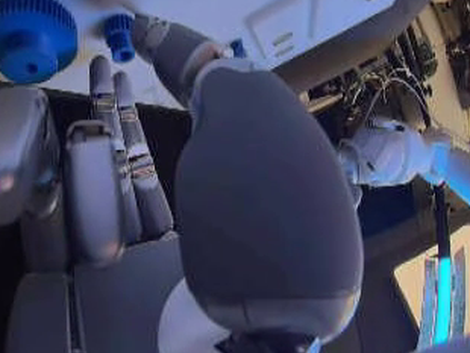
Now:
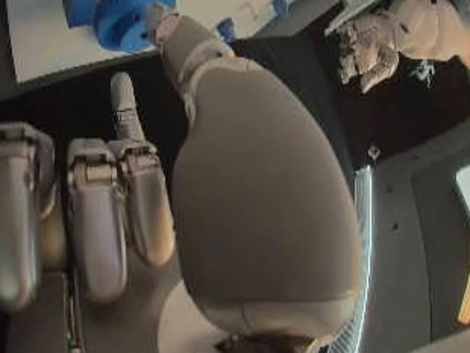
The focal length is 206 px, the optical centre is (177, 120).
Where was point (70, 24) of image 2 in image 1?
out of view
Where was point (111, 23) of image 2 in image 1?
out of view
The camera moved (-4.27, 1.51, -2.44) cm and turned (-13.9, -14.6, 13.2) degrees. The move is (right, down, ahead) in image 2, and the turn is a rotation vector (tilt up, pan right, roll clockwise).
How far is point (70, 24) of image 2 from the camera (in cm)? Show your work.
Same point in image 1: out of view, so can't triangulate
Depth by eye ≈ 8.1 cm
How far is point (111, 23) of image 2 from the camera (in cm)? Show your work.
Same point in image 1: out of view, so can't triangulate
Depth by eye ≈ 12.0 cm
